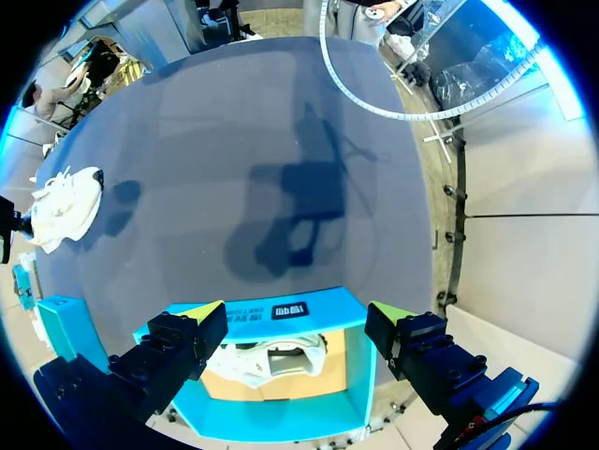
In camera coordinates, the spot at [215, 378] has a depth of 34.3 cm.
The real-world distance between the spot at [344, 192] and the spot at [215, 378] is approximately 51.2 cm.
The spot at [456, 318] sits 101.0 cm from the camera.
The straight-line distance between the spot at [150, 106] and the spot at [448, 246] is 188.1 cm.
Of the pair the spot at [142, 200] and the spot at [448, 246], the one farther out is the spot at [448, 246].
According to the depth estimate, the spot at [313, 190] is 36.0 cm from the camera.
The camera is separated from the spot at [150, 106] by 32.2 cm.
